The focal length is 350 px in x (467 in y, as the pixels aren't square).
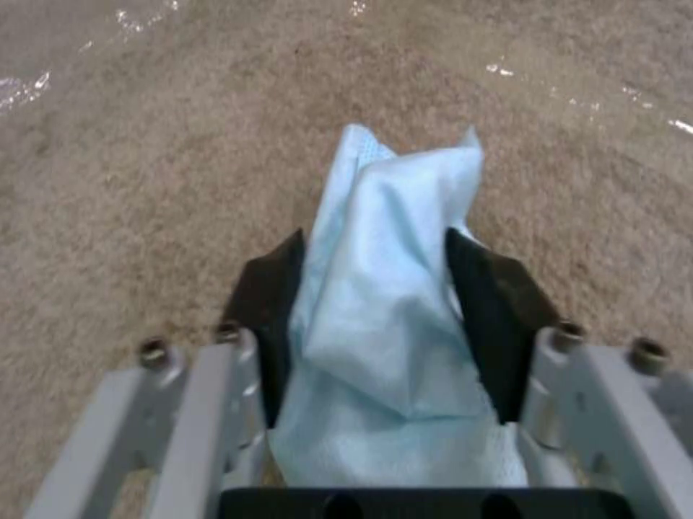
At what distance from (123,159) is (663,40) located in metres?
0.289

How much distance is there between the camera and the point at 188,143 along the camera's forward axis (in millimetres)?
182

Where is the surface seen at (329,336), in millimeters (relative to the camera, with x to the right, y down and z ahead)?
(-5, 17, 102)

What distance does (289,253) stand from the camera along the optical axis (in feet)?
0.349

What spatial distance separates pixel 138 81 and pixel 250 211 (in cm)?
12.1

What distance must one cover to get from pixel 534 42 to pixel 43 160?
10.71 inches

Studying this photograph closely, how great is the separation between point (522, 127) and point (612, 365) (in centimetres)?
12.5

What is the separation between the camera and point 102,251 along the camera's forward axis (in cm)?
15.3

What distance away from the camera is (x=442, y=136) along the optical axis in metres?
0.168

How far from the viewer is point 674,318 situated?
118mm

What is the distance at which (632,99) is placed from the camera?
0.554ft

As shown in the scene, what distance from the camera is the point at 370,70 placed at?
19.7 centimetres

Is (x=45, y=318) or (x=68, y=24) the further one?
(x=68, y=24)

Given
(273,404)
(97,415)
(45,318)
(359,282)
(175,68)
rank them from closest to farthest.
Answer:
(97,415) < (273,404) < (359,282) < (45,318) < (175,68)

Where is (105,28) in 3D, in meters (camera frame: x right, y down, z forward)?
(-0.173, -0.124, 0.250)

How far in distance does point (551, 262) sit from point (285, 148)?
0.122 metres

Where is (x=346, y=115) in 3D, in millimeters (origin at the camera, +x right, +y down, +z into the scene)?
(-1, -56, 181)

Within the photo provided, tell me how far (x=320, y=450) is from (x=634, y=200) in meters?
0.143

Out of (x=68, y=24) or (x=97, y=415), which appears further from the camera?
(x=68, y=24)

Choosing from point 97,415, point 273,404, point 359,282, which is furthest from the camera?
point 359,282

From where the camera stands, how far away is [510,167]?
155 mm

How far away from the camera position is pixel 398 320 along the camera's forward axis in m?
0.106

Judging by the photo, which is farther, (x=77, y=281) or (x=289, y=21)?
(x=289, y=21)
